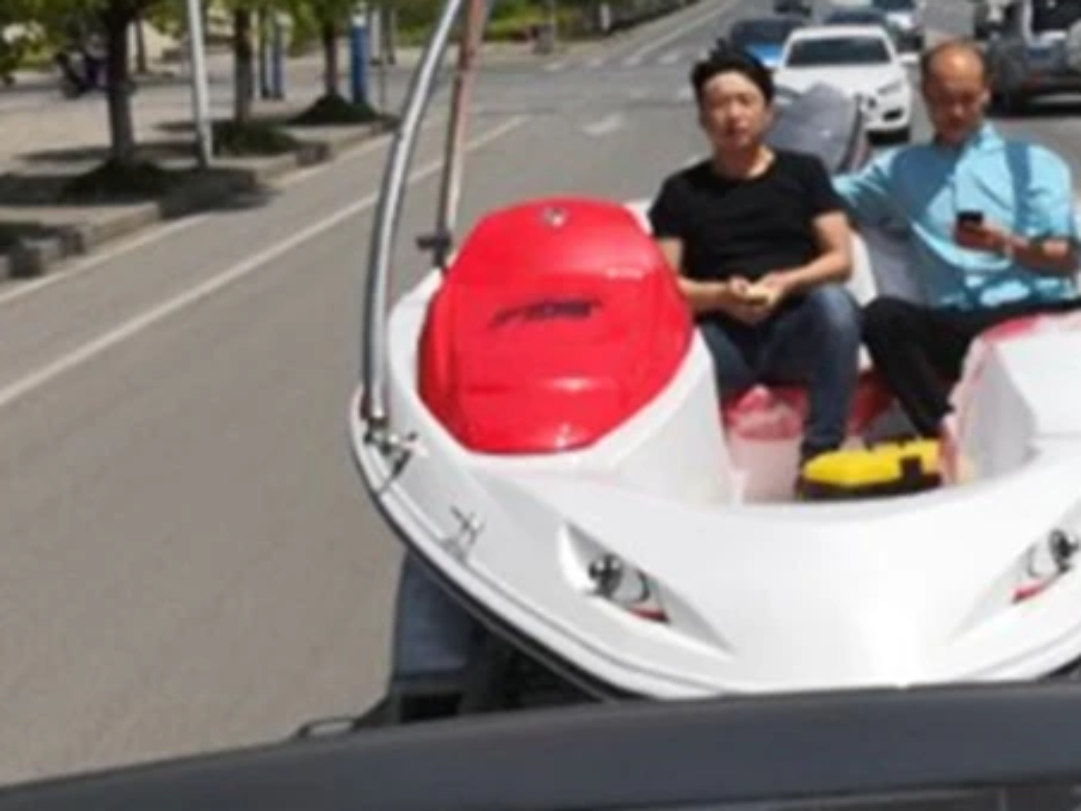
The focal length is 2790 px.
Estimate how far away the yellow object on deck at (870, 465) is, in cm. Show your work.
Edges: (798, 478), (943, 462)
Real size ≈ 35.4 cm
Size in pixels = √((943 - 798)² + (478 - 462)²) = 146 px
Depth = focal length × real size / size in pixels = 2790 × 35.4 / 146 = 676.5 cm
